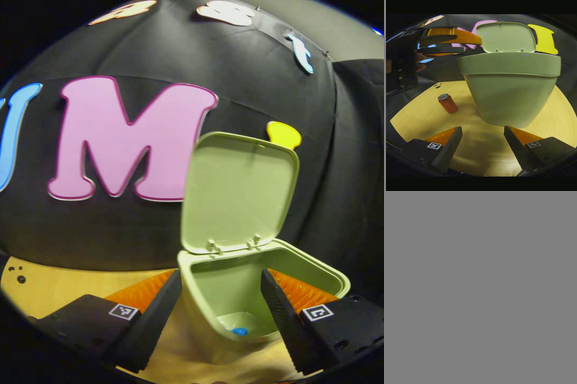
- What depth would a depth sensor at the camera report for the pale green bin near (319, 270)? [millimeters]
- Close to 191 millimeters.
- What depth would a depth sensor at the camera report for the surface at (253, 236)? [millimeters]
- Close to 261 millimeters.
- What depth would a depth sensor at the camera report for the surface at (254, 121)? [millimeters]
- Close to 393 millimeters.
- What depth would a depth sensor at the camera report for the surface at (203, 249)? [millimeters]
- Close to 236 millimeters.
- What depth would a depth sensor at the camera report for the surface at (141, 91)? [millimeters]
- Close to 298 millimeters.
